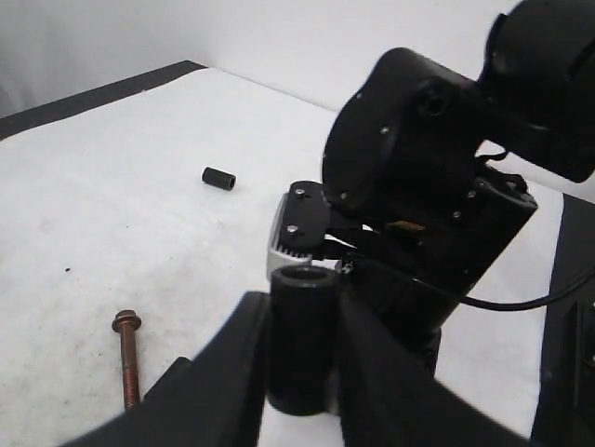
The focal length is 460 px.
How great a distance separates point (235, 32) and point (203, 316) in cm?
52.4

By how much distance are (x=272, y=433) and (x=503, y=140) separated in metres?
0.220

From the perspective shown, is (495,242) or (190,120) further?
(190,120)

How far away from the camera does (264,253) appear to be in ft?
1.398

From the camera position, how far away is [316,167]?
573 mm

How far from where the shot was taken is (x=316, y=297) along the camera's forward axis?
0.106 m

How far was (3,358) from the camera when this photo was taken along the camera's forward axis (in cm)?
30.7

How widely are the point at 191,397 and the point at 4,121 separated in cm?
61.3

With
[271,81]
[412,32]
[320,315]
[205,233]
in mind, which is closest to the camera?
[320,315]

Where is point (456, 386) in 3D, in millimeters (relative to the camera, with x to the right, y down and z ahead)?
(114, 132, 336)

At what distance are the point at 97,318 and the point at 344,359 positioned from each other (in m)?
0.294

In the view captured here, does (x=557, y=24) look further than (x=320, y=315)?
Yes

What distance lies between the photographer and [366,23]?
0.627 metres

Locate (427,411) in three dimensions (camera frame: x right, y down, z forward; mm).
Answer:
(19, 30, 68)

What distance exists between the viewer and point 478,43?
57.1 cm

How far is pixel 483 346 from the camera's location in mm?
370

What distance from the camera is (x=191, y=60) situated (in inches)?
31.68

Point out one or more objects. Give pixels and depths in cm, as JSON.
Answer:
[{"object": "black sleeve", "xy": [302, 349], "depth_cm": 10.6}]
